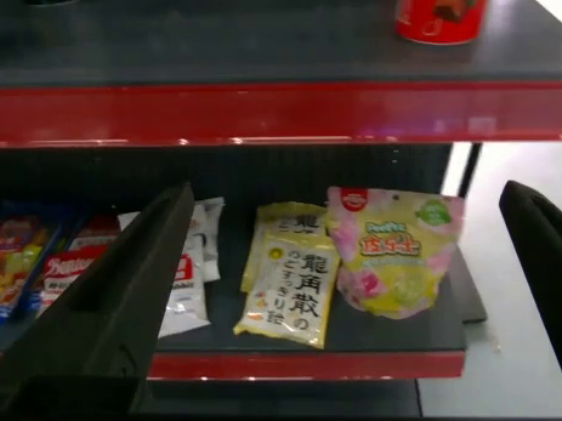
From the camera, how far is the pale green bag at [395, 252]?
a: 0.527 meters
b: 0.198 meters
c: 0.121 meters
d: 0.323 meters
a
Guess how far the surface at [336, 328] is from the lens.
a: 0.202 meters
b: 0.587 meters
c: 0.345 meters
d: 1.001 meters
b
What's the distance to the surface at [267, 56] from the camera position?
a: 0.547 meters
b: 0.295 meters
b
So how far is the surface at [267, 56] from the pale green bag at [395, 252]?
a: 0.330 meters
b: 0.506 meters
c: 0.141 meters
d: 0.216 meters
a
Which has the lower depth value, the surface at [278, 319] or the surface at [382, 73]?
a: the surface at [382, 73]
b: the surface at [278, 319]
a
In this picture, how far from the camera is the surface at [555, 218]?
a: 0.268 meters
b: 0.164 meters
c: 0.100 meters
c
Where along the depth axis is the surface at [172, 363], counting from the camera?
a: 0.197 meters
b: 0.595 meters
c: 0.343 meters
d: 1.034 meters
b
